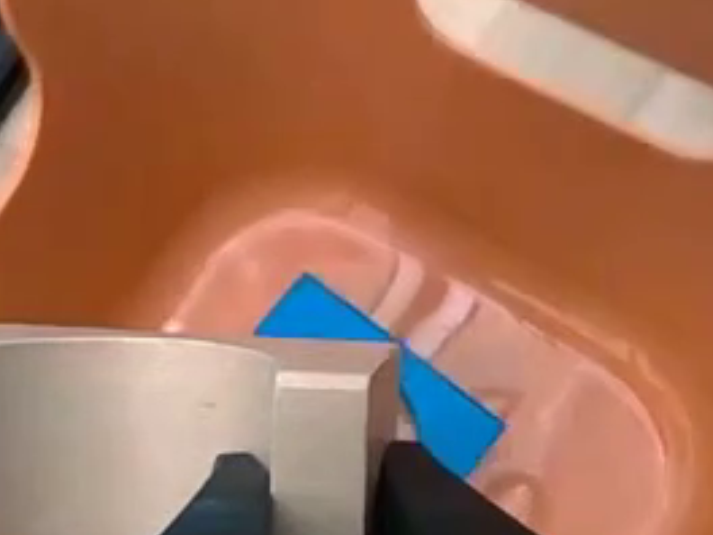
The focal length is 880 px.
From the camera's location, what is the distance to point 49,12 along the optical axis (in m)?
0.162

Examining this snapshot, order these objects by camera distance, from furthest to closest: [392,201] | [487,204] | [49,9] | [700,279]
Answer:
[392,201] > [487,204] > [700,279] > [49,9]

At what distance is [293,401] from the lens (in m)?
0.090

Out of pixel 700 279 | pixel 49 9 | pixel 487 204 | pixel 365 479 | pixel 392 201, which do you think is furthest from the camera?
pixel 392 201

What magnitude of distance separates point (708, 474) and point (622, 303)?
4.6 cm

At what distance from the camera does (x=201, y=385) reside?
0.345ft

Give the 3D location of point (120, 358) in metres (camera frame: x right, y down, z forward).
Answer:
(-0.030, 0.011, 0.106)

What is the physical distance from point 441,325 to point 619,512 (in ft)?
0.208

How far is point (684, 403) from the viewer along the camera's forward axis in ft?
0.732

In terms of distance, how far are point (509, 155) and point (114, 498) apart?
4.71 inches

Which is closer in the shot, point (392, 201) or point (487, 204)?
point (487, 204)

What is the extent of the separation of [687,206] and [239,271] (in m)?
0.116

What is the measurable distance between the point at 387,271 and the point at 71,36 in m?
0.106

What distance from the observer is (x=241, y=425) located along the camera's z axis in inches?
4.12

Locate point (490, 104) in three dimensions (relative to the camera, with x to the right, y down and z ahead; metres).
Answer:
(0.025, -0.032, 0.183)

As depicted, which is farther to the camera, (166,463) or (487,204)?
(487,204)

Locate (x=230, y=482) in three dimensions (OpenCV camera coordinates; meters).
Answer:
(-0.014, 0.024, 0.094)

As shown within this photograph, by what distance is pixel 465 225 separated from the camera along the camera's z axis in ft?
0.764

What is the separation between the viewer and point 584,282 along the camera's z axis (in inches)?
8.82

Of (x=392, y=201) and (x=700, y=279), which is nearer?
(x=700, y=279)

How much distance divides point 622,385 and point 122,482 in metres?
0.154

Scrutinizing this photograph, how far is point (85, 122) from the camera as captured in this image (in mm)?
186

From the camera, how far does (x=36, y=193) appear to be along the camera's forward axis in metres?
0.183
